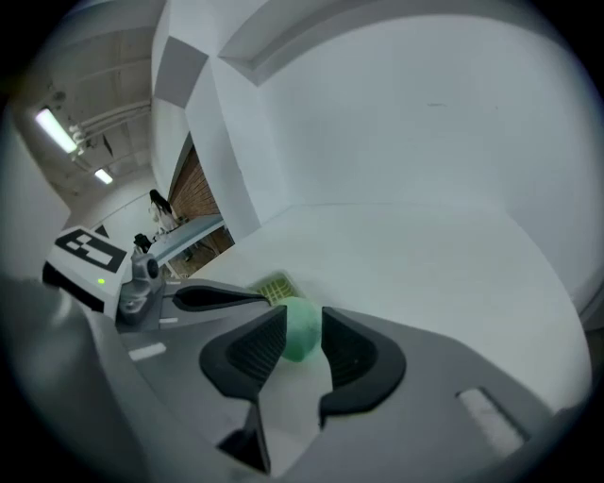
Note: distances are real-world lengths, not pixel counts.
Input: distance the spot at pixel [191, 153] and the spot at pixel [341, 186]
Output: About 59.9 inches
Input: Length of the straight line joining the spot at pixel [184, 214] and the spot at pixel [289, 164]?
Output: About 128.2 inches
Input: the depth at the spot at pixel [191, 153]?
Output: About 42.1 inches
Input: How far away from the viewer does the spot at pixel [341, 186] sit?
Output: About 19.0 inches
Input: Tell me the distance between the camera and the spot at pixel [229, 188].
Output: About 21.6 inches
